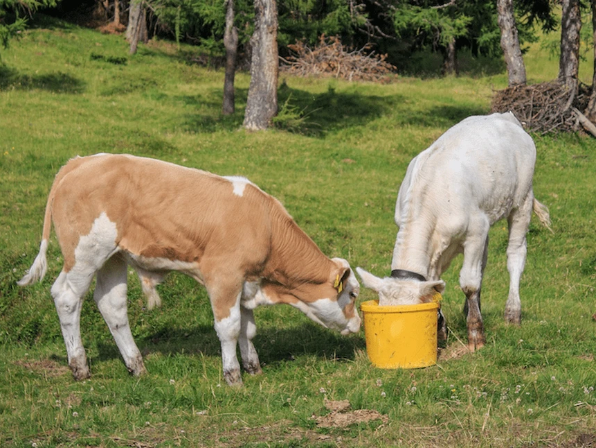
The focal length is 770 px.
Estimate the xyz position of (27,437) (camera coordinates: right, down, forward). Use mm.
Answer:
(-1940, 1531, 5516)

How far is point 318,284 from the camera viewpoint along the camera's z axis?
7.59 meters

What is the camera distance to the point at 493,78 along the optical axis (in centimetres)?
3265

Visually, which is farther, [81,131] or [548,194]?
[81,131]

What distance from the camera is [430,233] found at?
7509mm

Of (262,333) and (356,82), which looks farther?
(356,82)

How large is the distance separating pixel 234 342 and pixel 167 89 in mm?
20486

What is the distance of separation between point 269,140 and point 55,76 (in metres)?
10.3

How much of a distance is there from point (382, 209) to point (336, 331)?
6570mm

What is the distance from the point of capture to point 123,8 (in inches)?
1670

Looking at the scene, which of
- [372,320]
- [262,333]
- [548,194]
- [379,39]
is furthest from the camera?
[379,39]

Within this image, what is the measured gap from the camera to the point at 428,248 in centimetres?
748

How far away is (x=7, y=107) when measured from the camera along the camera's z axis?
67.9 feet

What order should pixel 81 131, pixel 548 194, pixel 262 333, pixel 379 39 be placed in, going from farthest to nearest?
pixel 379 39 → pixel 81 131 → pixel 548 194 → pixel 262 333

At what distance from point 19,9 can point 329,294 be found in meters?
33.8

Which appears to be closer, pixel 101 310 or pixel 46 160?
pixel 101 310

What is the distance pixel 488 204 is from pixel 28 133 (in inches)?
528

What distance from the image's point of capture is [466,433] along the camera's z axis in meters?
5.37

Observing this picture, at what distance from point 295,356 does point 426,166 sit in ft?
7.77

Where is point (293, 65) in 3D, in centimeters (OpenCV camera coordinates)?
(-21, -688, 3359)

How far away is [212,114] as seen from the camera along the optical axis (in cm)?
2349

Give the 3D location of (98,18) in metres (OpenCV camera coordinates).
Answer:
(-10.94, -11.26, 42.27)

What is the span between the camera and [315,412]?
19.6ft
